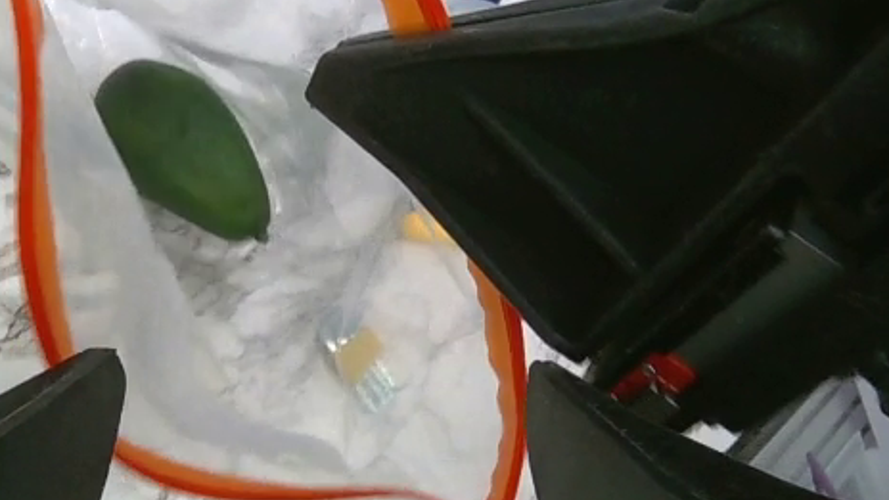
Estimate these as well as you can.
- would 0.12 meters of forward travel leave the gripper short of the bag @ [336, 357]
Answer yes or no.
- Yes
